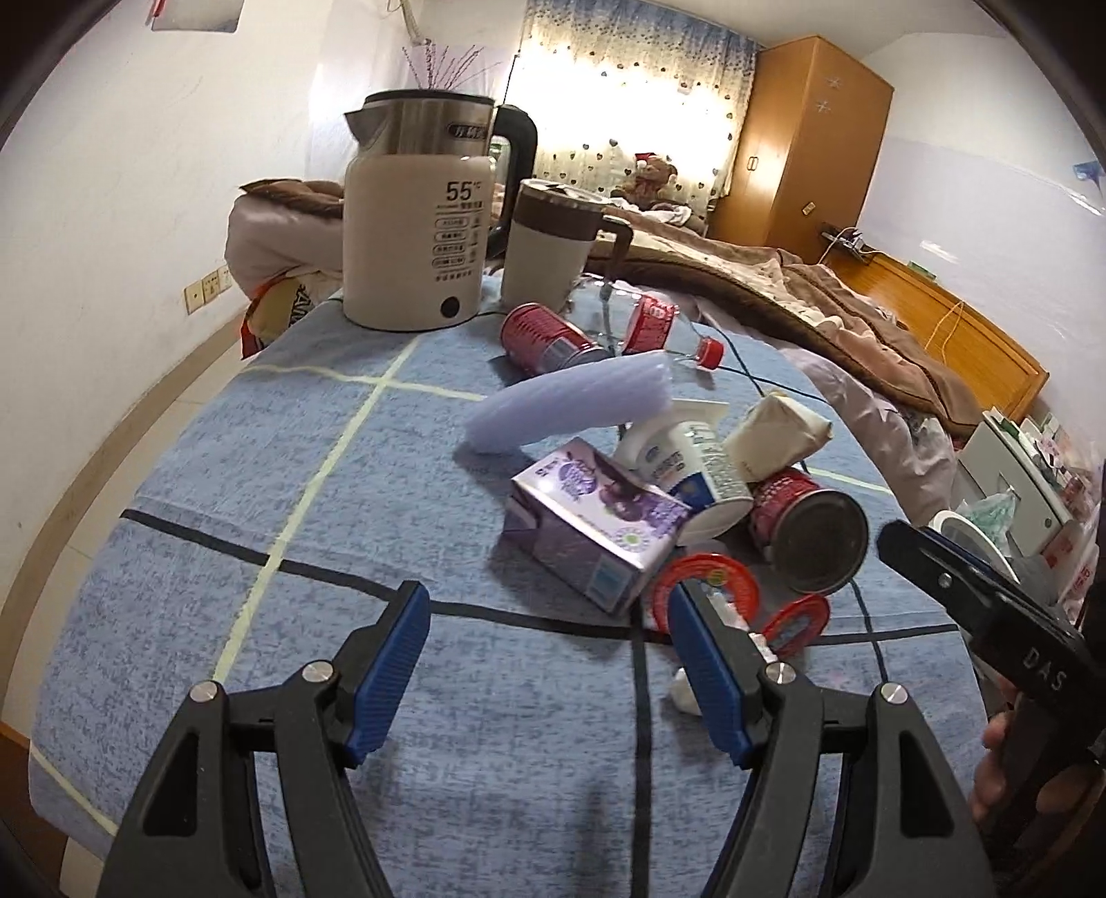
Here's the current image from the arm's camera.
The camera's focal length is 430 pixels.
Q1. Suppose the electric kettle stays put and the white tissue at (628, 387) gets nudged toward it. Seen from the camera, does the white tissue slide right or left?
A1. left

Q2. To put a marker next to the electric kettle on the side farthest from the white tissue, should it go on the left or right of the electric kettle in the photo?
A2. left

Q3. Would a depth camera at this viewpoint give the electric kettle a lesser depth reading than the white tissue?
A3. no

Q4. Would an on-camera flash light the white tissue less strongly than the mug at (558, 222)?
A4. no

